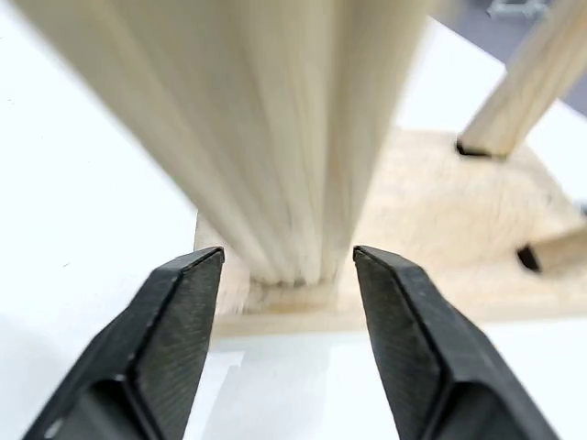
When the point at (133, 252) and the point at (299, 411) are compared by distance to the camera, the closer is the point at (299, 411).
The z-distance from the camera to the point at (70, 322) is 135 mm.
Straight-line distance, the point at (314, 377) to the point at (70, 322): 120 mm.
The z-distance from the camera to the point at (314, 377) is 126 mm.
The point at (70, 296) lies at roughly 141 mm from the camera.
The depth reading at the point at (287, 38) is 46 mm.
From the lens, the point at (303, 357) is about 129 mm away.
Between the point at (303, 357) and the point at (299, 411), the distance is 21 mm.
